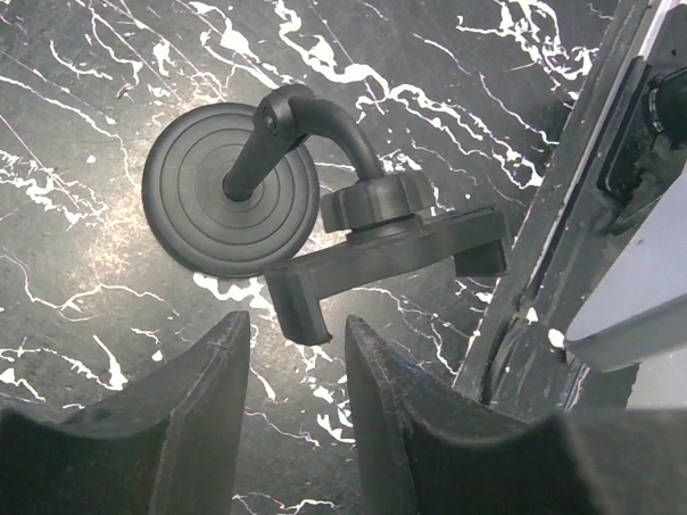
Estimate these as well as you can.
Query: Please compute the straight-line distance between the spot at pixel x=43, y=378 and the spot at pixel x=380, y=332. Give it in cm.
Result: 21.5
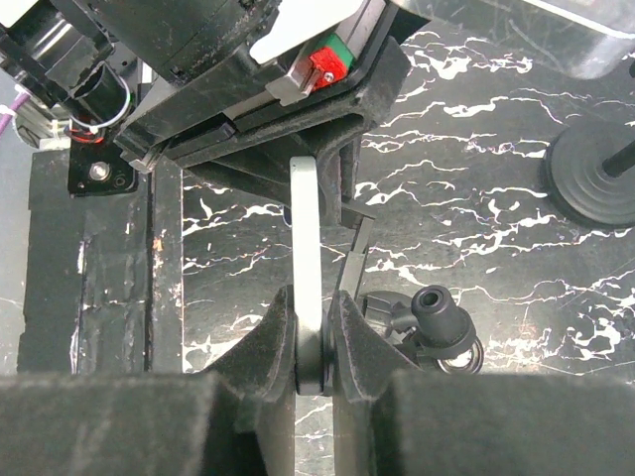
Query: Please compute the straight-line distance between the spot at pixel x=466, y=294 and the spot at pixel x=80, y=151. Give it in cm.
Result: 41.3
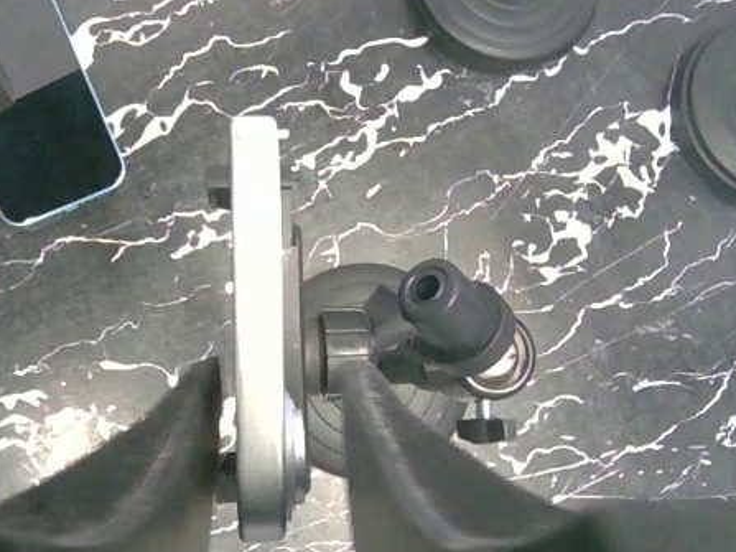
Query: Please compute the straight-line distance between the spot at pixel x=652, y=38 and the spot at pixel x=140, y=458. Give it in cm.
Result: 43.7
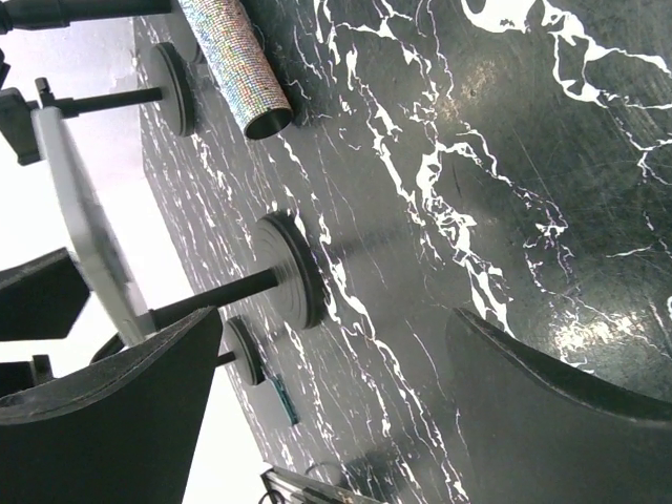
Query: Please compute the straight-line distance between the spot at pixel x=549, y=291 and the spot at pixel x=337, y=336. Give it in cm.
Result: 23.0
